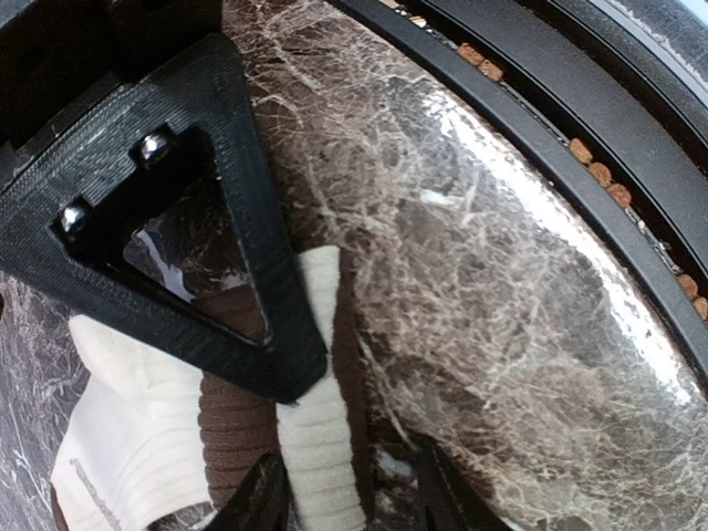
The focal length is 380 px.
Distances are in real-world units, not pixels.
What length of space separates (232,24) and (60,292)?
125 mm

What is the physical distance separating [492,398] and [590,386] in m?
0.03

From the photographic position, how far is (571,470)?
3.26 inches

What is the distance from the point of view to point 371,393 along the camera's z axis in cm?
10.3

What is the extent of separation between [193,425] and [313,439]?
0.192 feet

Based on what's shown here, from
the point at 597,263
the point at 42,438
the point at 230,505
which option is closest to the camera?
the point at 230,505

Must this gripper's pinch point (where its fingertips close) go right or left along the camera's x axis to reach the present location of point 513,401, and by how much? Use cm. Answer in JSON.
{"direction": "right", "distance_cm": 4.3}

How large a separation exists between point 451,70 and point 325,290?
74 mm

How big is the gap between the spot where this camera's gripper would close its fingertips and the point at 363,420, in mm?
14

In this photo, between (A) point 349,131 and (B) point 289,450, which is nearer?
(B) point 289,450

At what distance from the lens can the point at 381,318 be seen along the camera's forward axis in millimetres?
104

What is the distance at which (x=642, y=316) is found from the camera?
80 mm

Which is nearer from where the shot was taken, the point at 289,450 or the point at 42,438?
the point at 289,450

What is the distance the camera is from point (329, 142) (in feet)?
0.37

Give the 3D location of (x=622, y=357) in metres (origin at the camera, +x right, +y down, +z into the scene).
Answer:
(0.074, 0.024, 0.081)

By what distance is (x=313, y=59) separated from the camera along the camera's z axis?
0.377 feet

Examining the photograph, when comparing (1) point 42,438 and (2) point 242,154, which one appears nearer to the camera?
(2) point 242,154

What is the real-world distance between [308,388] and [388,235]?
0.05 meters

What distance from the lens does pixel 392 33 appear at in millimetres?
107

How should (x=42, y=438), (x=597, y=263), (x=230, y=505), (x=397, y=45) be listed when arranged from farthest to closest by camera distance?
(x=42, y=438), (x=397, y=45), (x=597, y=263), (x=230, y=505)

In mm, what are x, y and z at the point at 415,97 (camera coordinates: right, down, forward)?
(21, -50, 103)

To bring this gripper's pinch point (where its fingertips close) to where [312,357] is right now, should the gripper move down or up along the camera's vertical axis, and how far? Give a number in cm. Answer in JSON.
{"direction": "up", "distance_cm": 3.3}

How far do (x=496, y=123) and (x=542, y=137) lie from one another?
0.045ft

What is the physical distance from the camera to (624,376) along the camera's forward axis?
8.0 cm

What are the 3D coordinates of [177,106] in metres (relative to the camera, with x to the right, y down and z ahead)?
(-0.031, -0.030, 0.062)

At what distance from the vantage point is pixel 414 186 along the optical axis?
0.10m

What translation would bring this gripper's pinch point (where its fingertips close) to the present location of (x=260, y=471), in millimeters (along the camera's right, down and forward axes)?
(-22, -7, -15)
